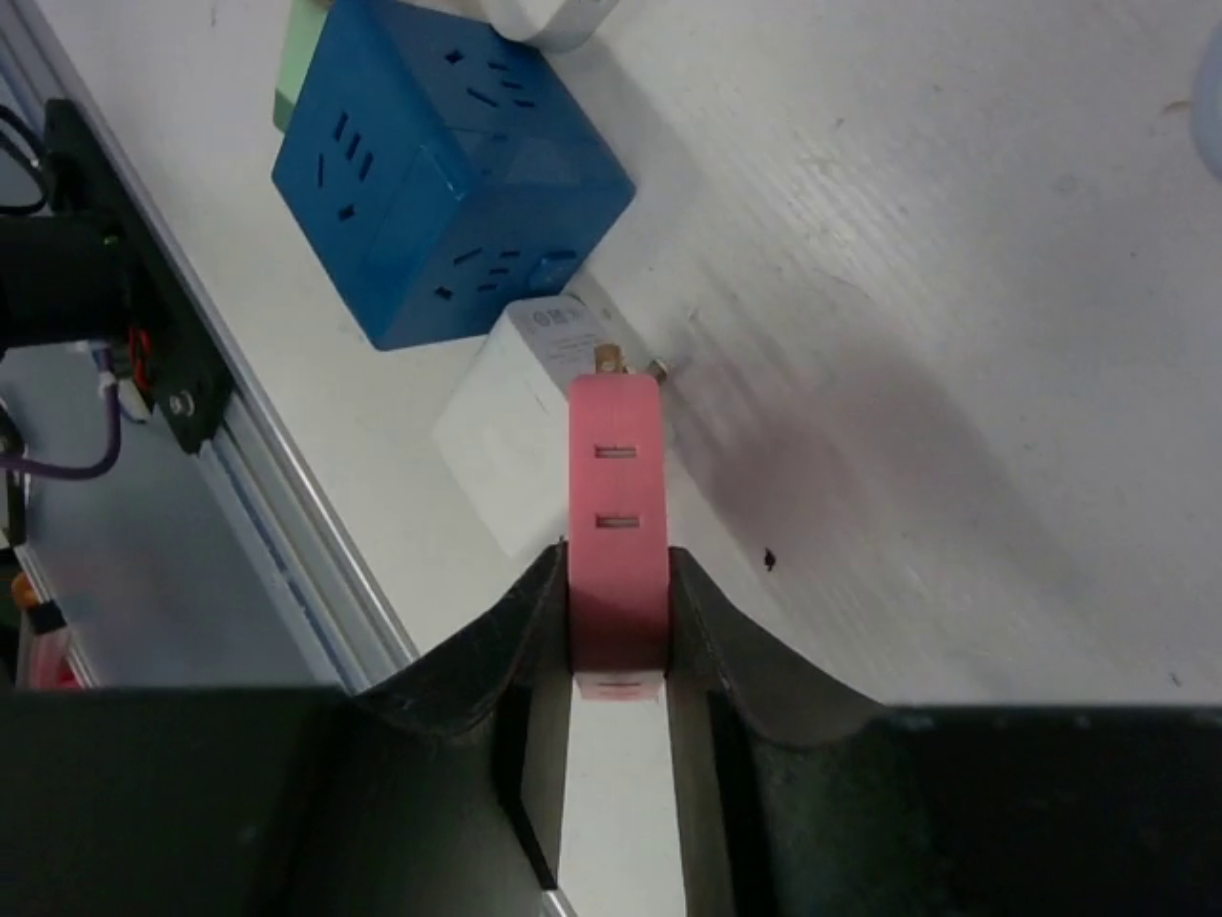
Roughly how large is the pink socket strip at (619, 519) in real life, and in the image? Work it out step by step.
Actual span ≈ 6.1 cm
Edge pixels: (619, 375), (619, 698)
Span in pixels = 698 - 375 = 323 px
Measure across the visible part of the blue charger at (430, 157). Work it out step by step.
Actual span ≈ 7.7 cm
Edge pixels: (308, 237), (554, 77)
Span in pixels = √((554 - 308)² + (237 - 77)²) = 293 px
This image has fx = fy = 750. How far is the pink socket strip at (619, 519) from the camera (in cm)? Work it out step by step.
Depth = focal length × actual span / span in pixels = 750 × 6.1 / 323 = 14.2 cm
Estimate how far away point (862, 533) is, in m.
0.184
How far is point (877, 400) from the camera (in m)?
0.173
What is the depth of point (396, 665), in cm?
33.7
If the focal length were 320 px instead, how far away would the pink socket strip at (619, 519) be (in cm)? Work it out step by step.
Depth = focal length × actual span / span in pixels = 320 × 6.1 / 323 = 6.0 cm
